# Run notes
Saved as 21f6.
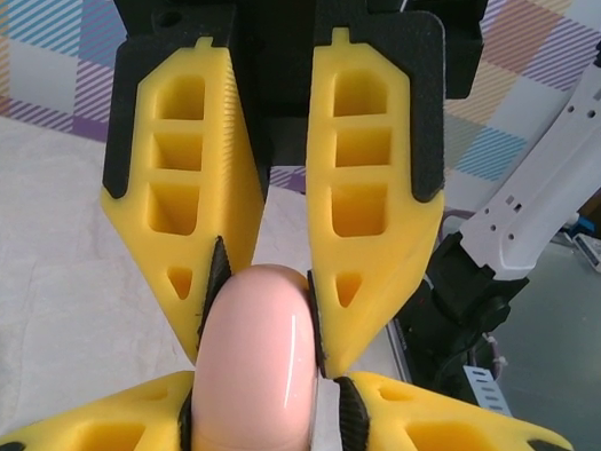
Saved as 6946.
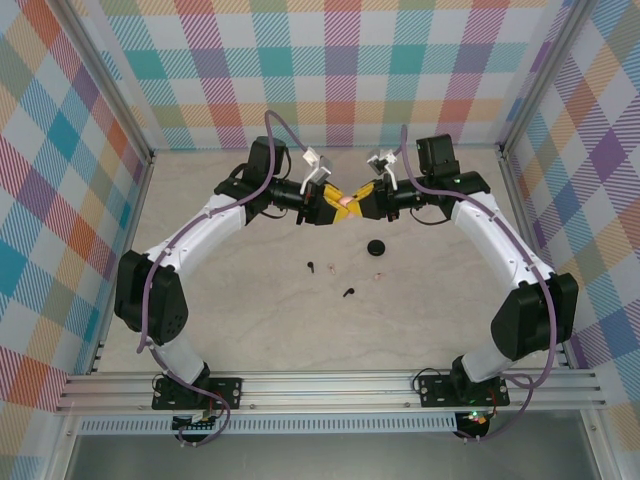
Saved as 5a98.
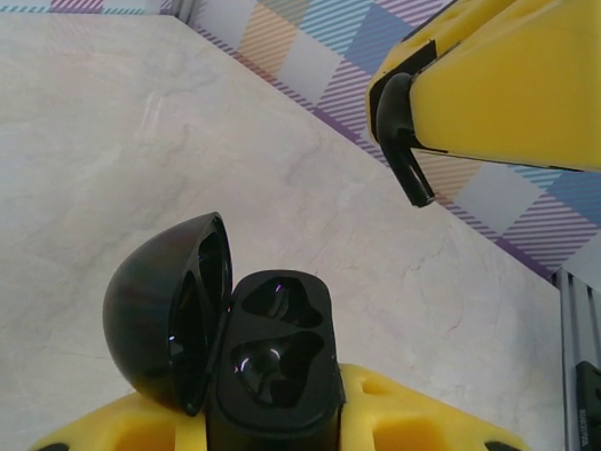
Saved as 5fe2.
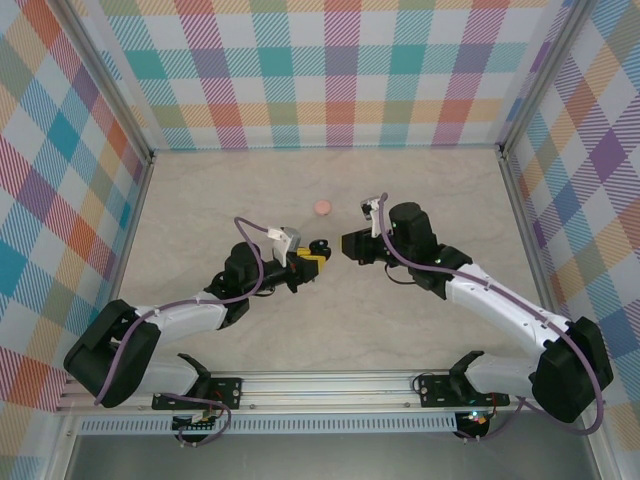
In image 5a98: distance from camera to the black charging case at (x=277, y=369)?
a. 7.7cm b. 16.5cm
a
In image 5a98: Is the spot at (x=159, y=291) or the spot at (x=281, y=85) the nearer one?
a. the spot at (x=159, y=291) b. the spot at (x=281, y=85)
a
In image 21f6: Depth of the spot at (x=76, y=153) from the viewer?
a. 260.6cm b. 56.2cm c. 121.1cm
b
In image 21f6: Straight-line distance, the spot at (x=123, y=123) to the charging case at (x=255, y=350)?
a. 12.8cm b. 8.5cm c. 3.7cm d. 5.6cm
d
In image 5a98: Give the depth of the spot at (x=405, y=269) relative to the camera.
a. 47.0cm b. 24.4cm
a
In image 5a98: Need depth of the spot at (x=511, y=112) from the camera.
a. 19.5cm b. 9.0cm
b
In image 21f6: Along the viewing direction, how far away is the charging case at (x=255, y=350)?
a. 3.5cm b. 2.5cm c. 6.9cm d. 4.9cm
c
